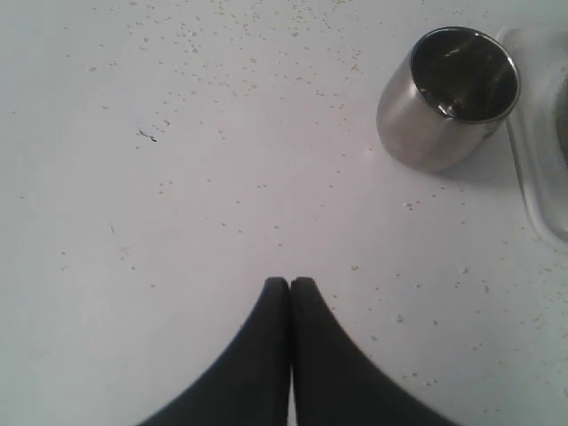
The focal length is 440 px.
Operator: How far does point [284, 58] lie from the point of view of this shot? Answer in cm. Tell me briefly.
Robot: Along the camera's viewing axis, point [284, 58] is 33.7 cm out.
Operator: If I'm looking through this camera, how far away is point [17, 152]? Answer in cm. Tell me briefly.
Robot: The picture puts point [17, 152] at a depth of 28.7 cm.
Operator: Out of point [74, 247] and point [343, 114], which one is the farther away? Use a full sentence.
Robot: As for point [74, 247] and point [343, 114], the farther away is point [343, 114].
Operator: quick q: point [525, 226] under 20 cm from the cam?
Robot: nope
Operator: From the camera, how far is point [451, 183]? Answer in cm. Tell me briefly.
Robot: The range from the camera to point [451, 183] is 31.0 cm.
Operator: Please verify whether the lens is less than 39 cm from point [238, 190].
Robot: yep
